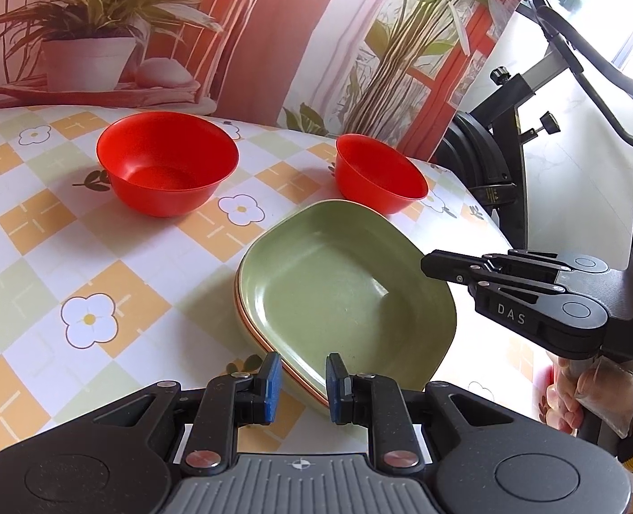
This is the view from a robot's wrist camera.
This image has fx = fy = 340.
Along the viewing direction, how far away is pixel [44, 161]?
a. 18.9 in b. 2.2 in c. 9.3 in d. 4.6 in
c

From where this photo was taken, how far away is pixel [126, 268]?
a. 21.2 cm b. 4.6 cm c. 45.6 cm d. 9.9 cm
a

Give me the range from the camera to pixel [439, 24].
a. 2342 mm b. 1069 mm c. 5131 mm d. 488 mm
d

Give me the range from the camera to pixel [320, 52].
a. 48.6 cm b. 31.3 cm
a

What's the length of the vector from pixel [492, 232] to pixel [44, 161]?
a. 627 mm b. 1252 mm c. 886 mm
a

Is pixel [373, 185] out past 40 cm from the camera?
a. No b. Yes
a

